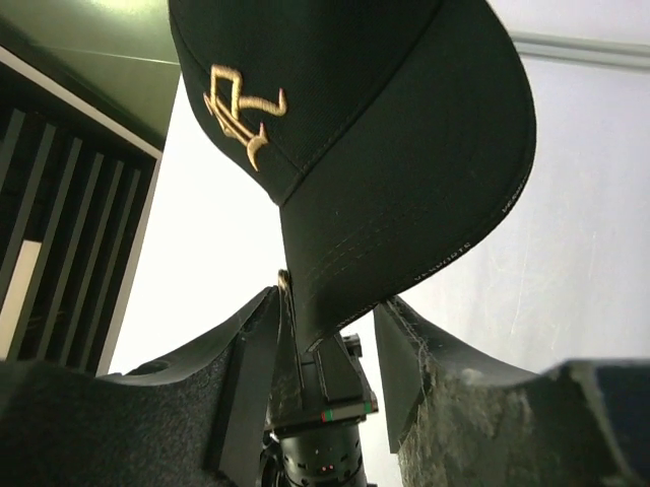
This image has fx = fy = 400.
How close are the fingertips to the black hat located at (380, 116), distance-wise? -> around 6.7 centimetres
